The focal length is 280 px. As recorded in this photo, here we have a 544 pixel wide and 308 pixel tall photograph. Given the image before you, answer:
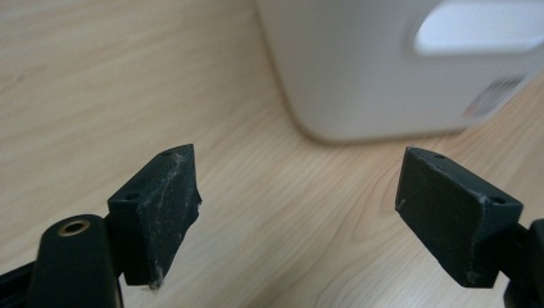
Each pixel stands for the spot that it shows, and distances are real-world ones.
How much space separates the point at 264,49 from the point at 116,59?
0.141m

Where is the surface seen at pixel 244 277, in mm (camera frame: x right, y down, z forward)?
(-15, 67, 151)

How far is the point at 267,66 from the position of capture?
26.6 cm

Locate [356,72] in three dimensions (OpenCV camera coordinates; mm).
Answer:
(45, -44, 149)

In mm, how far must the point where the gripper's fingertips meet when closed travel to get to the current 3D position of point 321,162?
92

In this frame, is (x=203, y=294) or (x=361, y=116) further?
(x=361, y=116)

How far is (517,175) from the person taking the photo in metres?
0.207

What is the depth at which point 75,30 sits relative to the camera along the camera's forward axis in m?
0.282

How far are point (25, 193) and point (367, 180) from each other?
22.2 cm

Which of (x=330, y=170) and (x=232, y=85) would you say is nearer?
(x=330, y=170)

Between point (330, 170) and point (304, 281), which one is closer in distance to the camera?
point (304, 281)

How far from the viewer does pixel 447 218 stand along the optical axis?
0.076 m

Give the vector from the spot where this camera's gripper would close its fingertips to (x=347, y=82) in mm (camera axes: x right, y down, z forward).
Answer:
(33, -48, 43)

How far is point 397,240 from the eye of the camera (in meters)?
0.170

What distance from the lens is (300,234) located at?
16.8 centimetres

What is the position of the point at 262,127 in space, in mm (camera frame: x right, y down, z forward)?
(-8, -21, 219)

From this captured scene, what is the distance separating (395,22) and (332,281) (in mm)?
134

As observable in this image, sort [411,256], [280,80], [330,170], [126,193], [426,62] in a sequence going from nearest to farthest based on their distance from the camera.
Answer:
[126,193], [426,62], [411,256], [330,170], [280,80]

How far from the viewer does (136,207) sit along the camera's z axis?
64 millimetres

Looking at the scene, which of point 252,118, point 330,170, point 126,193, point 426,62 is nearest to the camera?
point 126,193

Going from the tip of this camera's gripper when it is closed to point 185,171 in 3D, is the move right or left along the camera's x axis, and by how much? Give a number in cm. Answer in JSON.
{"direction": "left", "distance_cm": 3.7}

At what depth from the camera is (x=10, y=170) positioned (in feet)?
0.592

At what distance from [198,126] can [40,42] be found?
19.3cm

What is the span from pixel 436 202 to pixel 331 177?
0.114 m

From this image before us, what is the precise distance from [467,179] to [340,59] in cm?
9.4

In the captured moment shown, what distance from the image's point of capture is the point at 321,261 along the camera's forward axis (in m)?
0.159

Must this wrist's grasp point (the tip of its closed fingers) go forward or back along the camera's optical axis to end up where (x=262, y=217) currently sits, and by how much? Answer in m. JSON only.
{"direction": "forward", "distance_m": 0.060}
